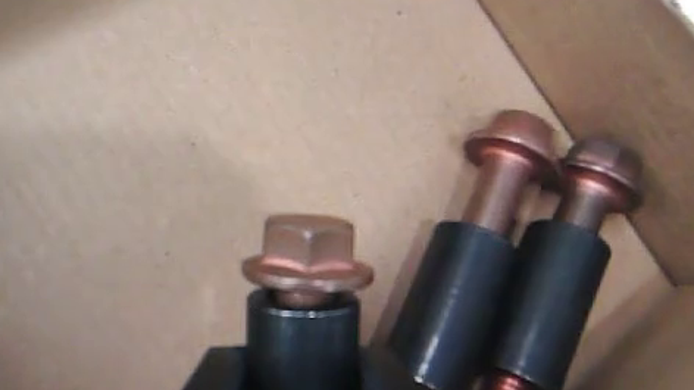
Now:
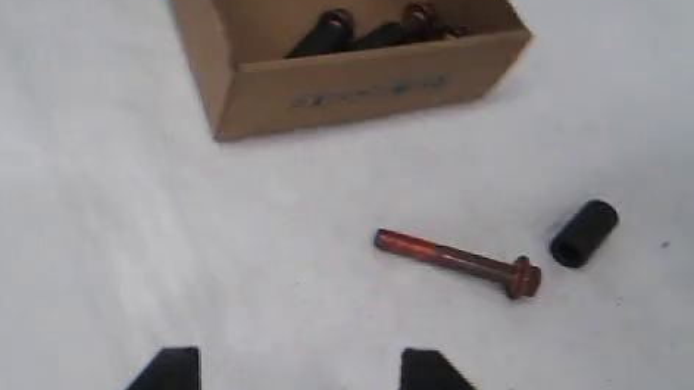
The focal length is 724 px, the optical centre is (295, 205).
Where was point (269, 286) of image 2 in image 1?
out of view
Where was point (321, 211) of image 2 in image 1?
out of view
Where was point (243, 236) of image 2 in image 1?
out of view
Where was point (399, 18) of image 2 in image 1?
[469, 201]
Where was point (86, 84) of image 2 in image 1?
out of view
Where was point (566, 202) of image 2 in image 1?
out of view
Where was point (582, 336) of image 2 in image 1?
out of view
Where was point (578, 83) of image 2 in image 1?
out of view
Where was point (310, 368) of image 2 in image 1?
out of view
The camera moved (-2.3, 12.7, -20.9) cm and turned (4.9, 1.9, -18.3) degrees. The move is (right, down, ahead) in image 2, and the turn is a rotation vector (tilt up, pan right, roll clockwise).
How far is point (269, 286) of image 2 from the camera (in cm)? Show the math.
Same point in image 1: out of view, so can't triangulate
Depth by eye ≈ 30.1 cm
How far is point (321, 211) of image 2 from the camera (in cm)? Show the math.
Same point in image 1: out of view, so can't triangulate
Depth by eye ≈ 32.4 cm
